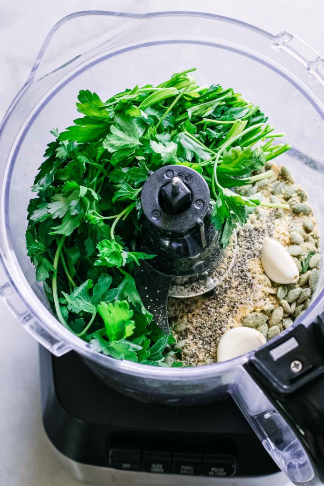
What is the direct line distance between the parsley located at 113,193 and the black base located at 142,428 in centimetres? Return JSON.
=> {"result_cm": 16.3}
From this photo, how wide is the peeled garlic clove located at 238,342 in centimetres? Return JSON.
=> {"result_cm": 1.9}
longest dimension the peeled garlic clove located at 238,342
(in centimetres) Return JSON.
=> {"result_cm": 3.2}
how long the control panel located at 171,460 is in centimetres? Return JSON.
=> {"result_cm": 8.9}
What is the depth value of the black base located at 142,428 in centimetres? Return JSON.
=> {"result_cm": 56.2}
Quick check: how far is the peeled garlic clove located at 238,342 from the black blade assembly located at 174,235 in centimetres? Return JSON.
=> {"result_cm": 9.2}
